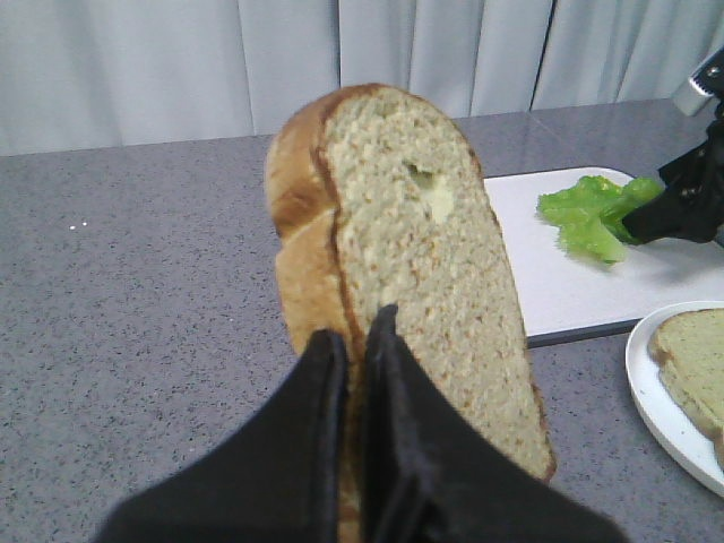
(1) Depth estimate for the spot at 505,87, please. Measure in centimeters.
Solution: It's about 77.2cm away.
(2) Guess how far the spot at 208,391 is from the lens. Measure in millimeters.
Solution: I'd say 381mm.
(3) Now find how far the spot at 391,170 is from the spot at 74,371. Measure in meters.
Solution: Best guess: 0.345m.
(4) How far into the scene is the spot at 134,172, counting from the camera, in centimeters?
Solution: The depth is 63.6cm.
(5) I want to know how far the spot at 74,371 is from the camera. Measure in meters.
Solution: It's roughly 0.395m from the lens.
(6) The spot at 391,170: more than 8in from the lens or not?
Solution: no
